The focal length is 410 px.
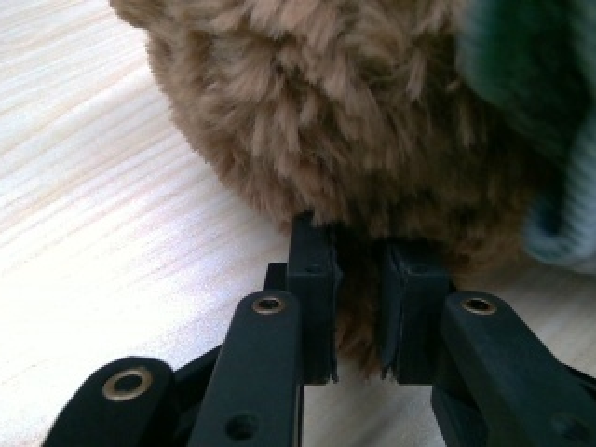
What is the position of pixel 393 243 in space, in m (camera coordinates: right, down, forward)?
(0.020, 0.004, 0.083)

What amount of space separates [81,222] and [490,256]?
0.403 ft

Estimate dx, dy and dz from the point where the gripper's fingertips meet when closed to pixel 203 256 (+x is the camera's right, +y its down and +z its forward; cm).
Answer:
(-4.3, 0.2, 1.2)

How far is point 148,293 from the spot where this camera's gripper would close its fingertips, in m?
0.060

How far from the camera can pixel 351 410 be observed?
0.329 ft

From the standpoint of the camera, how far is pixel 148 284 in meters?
0.121

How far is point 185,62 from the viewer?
7.9 centimetres

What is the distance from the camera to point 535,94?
6.5cm

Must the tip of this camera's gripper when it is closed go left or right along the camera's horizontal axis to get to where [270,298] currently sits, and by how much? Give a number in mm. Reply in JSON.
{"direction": "left", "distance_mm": 19}

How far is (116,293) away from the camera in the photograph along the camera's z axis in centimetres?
12.0

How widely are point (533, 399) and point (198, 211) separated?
10.9 cm

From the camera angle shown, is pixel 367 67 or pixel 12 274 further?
pixel 12 274

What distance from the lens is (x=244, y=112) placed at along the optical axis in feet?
0.251

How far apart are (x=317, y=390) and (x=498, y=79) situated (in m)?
0.082

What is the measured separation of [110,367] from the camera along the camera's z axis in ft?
0.196

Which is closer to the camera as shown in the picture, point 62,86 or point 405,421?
point 405,421

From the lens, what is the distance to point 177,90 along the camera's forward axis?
0.280 ft

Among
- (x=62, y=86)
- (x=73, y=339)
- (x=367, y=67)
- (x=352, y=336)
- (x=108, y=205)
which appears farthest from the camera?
(x=62, y=86)

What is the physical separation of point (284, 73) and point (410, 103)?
22mm

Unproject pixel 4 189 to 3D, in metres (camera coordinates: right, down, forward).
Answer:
(-0.101, -0.012, 0.143)

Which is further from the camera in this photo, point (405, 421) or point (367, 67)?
point (405, 421)

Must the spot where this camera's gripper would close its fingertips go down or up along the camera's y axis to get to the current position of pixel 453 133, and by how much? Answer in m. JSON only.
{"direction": "up", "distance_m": 0.023}

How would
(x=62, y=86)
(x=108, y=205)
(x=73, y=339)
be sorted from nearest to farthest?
(x=73, y=339), (x=108, y=205), (x=62, y=86)

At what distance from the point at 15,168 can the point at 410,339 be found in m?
0.149

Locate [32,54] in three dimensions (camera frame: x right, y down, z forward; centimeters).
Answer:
(-11.9, -7.6, 18.6)

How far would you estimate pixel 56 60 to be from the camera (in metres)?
0.183

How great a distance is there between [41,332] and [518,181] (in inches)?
4.94
